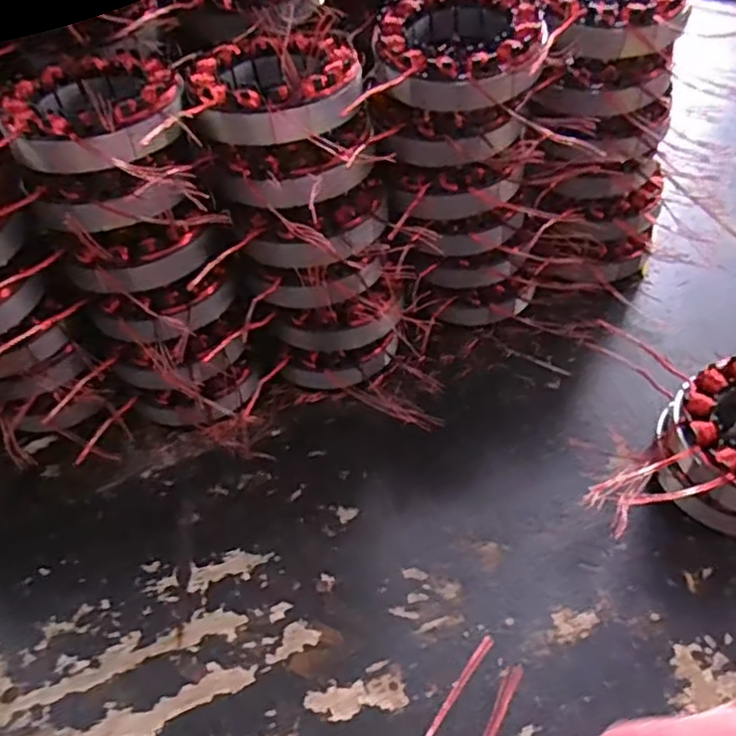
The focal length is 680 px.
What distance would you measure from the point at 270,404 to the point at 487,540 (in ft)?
0.53

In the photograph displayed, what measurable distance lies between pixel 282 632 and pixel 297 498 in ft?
0.25

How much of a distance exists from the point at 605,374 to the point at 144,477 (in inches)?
11.55

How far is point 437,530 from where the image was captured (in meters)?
0.37

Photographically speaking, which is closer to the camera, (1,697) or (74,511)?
(1,697)

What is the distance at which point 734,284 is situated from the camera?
482 millimetres

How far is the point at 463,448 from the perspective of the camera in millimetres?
407

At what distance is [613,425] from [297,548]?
7.96 inches

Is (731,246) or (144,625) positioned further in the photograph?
(731,246)

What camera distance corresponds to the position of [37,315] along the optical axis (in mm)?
365

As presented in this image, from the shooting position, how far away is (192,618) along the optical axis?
1.124 feet

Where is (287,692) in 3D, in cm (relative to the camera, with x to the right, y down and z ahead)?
(-3.7, 15.2, 31.7)

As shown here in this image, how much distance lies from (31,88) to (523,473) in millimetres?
333

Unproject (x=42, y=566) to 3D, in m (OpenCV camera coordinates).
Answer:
(-0.176, 0.107, 0.365)

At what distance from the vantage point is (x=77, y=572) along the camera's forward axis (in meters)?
0.36

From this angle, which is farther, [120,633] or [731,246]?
[731,246]

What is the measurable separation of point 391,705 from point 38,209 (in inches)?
11.66

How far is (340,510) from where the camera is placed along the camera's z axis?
14.98 inches

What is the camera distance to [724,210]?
0.53 metres

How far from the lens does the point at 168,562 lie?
0.36 metres

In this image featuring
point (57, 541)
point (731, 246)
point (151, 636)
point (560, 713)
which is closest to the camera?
point (560, 713)

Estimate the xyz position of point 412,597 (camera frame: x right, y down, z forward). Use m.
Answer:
(0.023, 0.117, 0.345)

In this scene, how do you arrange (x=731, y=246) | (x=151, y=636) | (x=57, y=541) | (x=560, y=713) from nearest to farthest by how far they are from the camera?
(x=560, y=713) < (x=151, y=636) < (x=57, y=541) < (x=731, y=246)
